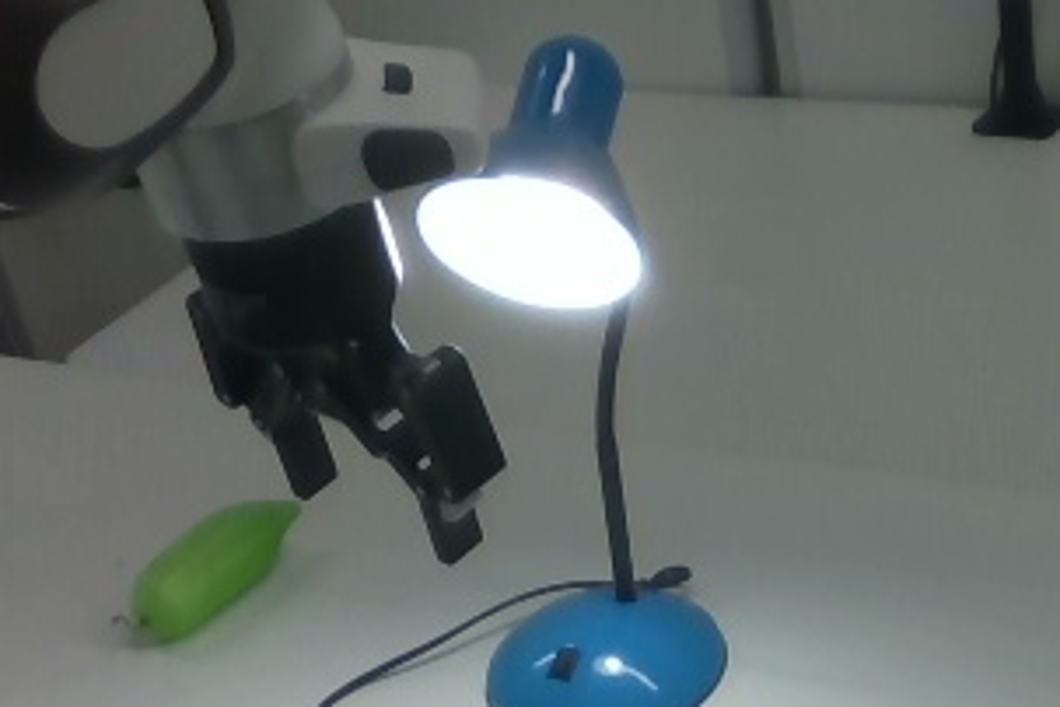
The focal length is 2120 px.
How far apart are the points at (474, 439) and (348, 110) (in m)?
0.144
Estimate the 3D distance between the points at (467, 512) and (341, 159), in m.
0.167
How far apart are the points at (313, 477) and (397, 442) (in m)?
0.102
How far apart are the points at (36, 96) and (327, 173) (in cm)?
13.4
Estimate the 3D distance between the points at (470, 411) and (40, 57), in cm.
23.4
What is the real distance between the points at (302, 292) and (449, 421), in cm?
7.5
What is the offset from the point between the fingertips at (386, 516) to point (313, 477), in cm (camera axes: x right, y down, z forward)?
-3.6, -1.7, 1.8
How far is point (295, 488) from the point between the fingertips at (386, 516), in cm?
4.6
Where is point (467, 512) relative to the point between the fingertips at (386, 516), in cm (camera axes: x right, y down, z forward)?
4.1, -0.1, -4.5
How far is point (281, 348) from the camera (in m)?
0.814
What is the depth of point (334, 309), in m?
0.809
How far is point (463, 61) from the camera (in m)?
0.805
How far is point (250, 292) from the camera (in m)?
0.799
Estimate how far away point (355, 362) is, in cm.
82.8
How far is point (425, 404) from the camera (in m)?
0.815
